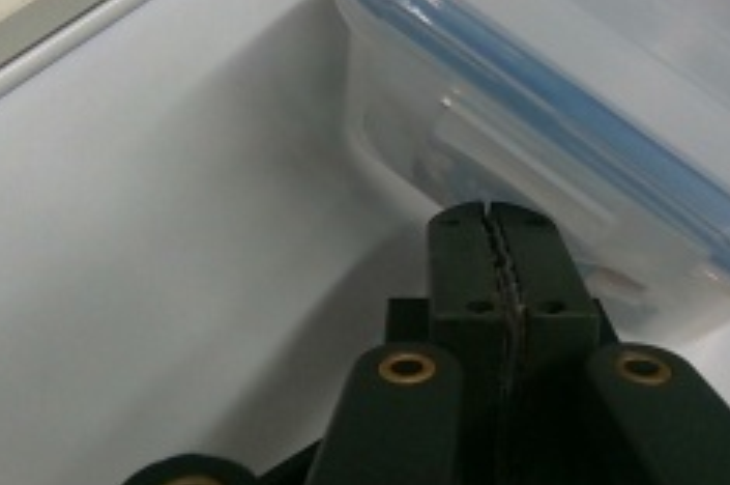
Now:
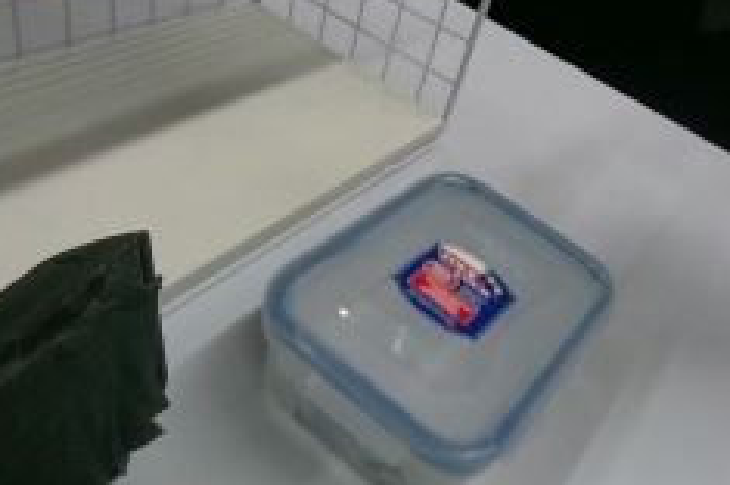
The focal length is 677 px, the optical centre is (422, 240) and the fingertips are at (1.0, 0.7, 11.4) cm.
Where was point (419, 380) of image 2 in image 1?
[706, 90]
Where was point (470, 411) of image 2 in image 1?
out of view
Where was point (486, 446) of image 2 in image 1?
out of view
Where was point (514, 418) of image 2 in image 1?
out of view
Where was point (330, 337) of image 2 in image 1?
out of view
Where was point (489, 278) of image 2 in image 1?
out of view
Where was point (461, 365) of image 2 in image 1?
out of view
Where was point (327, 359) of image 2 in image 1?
[488, 47]
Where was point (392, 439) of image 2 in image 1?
[666, 232]
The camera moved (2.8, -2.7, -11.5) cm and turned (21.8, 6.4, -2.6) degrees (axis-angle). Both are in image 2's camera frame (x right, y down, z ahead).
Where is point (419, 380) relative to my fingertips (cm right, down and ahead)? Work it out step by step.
Same point in image 1: (706, 90)
Lens distortion: small
Corrected for the turn = (706, 90) rotated by (-21.8, -6.4, 2.6) degrees = (619, 363)
Shift in x = 619 - 419 = 200 px
Pixels from centre = 619 - 422 = 197 px
Depth = (focal length * move right - pixels from centre * move ahead) / shift = (677 * 2.8 - 197 * (-11.5)) / 200 = (1895.6 - (-2265.5)) / 200 = 4161.1 / 200 = 20.8 cm
Right of the camera = (x - centre x) * depth / focal length = (419 - 422) * 20.8 / 677 = -0.1 cm
Down from the camera = (y - centre y) * depth / focal length = (380 - 240) * 20.8 / 677 = 4.3 cm
Offset = (right, down, depth) - fingertips = (-0.1, 4.3, 20.8) - (1.0, 0.7, 11.4) = (-1.1, 3.6, 9.4) cm
Is that point where the fingertips would close? no
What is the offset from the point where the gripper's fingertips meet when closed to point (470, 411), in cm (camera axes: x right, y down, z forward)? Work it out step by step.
Same point in image 1: out of view, so can't triangulate
Estimated depth ≈ 20.6 cm
Right of the camera = (x - centre x) * depth / focal length = (470 - 422) * 20.6 / 677 = 1.5 cm
Down from the camera = (y - centre y) * depth / focal length = (411 - 240) * 20.6 / 677 = 5.2 cm
Offset = (right, down, depth) - fingertips = (1.5, 5.2, 20.6) - (1.0, 0.7, 11.4) = (0.5, 4.5, 9.2) cm
Is that point where the fingertips would close? no
